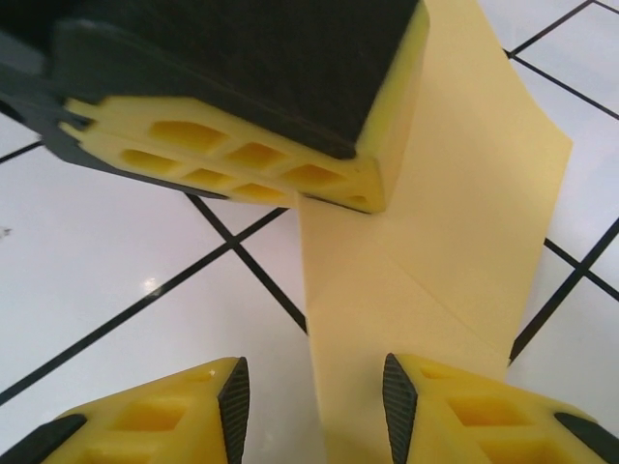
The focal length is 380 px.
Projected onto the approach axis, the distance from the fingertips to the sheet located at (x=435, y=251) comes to 2.4 inches.
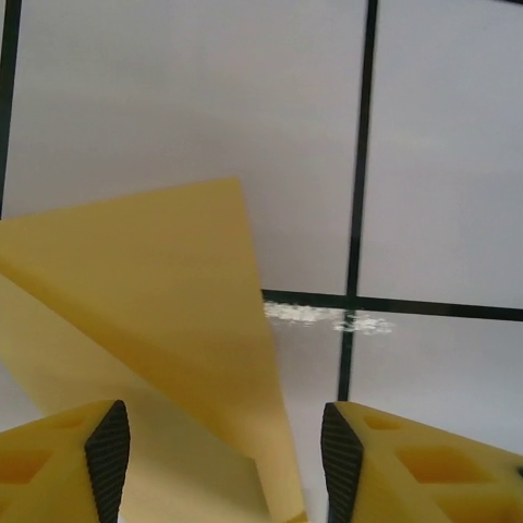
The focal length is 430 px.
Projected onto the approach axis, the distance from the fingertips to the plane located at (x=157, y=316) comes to 1.2 inches.
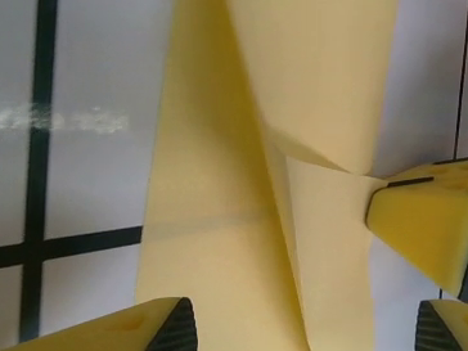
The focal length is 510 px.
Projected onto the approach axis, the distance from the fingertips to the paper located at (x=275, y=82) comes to 2.5 inches.
